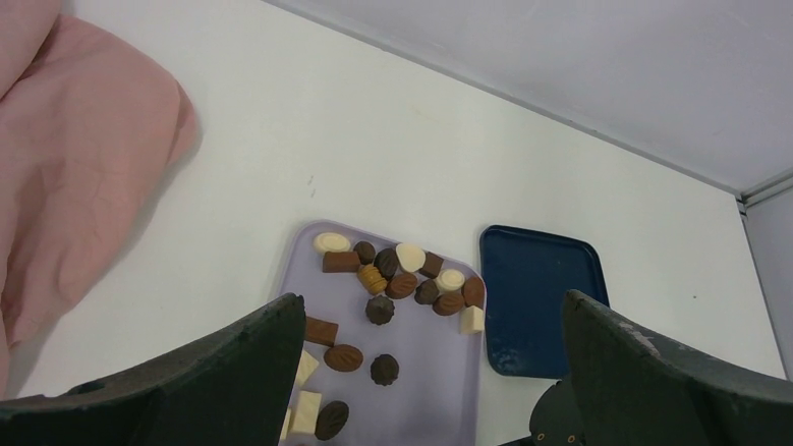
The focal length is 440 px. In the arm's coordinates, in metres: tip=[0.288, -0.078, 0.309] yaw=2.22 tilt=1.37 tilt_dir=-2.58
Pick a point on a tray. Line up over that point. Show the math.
Tray: pixel (410, 425)
Going straight down, the gripper lands at: (301, 405)
Offset right in the picture ≈ 0.105 m
Offset up in the picture ≈ -0.013 m
Picture right, in the arm's axes = (cos(yaw), sin(yaw)) = (cos(2.22), sin(2.22)) = (-0.605, 0.797)
Picture up, in the arm's axes = (-sin(yaw), cos(yaw)) = (-0.797, -0.605)
Move = offset right × picture right + offset up × picture up = 0.105 × (-0.605, 0.797) + (-0.013) × (-0.797, -0.605) = (-0.053, 0.092) m
New position = tip + move = (0.288, -0.078) + (-0.053, 0.092) = (0.235, 0.014) m
Distance to move = √((-0.053)² + 0.092²) = 0.106 m
Lined up before the move (within 0.02 m)? 0.106 ≥ 0.02, so no
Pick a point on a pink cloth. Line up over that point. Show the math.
Pink cloth: pixel (96, 111)
Going straight down, the gripper lands at: (301, 405)
Offset right in the picture ≈ -0.209 m
Offset up in the picture ≈ 0.221 m
Picture right, in the arm's axes = (cos(yaw), sin(yaw)) = (cos(2.22), sin(2.22)) = (-0.605, 0.797)
Picture up, in the arm's axes = (-sin(yaw), cos(yaw)) = (-0.797, -0.605)
Move = offset right × picture right + offset up × picture up = -0.209 × (-0.605, 0.797) + 0.221 × (-0.797, -0.605) = (-0.050, -0.300) m
New position = tip + move = (0.288, -0.078) + (-0.050, -0.300) = (0.238, -0.378) m
Distance to move = √((-0.050)² + (-0.300)²) = 0.304 m
Lined up before the move (within 0.02 m)? 0.304 ≥ 0.02, so no
